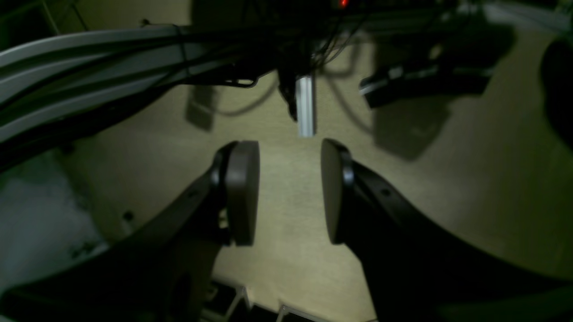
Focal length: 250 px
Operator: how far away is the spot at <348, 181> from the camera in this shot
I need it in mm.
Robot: Approximately 83 mm
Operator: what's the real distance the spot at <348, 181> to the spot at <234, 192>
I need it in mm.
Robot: Approximately 39 mm
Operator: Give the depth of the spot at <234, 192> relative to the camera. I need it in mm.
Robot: Approximately 84 mm
